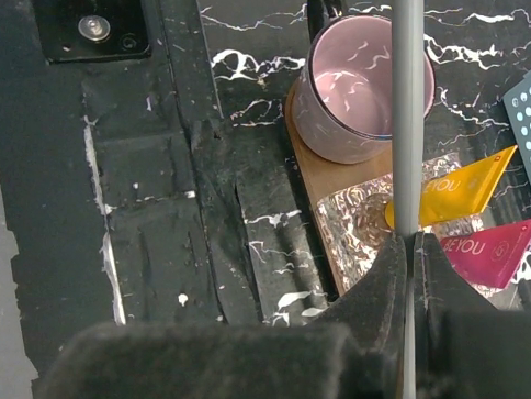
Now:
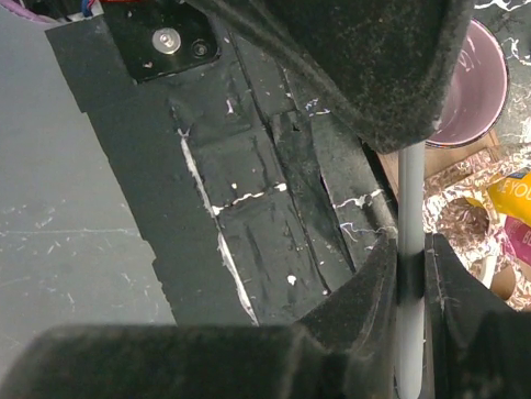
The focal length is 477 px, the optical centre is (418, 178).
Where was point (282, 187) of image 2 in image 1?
[190, 194]
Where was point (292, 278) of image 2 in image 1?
[183, 298]
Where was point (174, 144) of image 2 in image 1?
[76, 131]
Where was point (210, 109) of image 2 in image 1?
[126, 103]
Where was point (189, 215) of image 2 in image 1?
[73, 209]
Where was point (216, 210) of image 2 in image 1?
[108, 208]
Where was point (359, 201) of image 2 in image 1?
[273, 220]
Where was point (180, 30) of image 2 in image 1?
[112, 21]
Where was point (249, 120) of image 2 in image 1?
[167, 121]
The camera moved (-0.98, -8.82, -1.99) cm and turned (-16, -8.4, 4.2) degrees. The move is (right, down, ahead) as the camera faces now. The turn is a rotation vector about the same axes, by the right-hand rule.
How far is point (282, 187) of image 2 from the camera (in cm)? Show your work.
Match in image 1: (190, 194)
Lens distortion: small
Without the rotation = (190, 194) rotated by (16, 8.4, -4.2) degrees = (264, 75)
Disparity in y = 75 - 187 = -112 px
Pixels from centre = 75 - 178 = -103 px
Depth = (focal length · move down - pixels from centre · move ahead) / disparity = (477 · (-8.82) - (-103) · (-1.99)) / (-112) = (-4207.14 - 204.97) / (-112) = -4412.11 / (-112) = 39.4 cm
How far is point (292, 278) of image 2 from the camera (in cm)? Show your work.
Match in image 1: (183, 298)
Lens distortion: small
Without the rotation = (183, 298) rotated by (16, 8.4, -4.2) degrees = (275, 172)
Disparity in y = 172 - 278 = -106 px
Pixels from centre = 172 - 178 = -6 px
Depth = (focal length · move down - pixels from centre · move ahead) / disparity = (477 · (-8.82) - (-6) · (-1.99)) / (-106) = (-4207.14 - 11.94) / (-106) = -4219.08 / (-106) = 39.8 cm
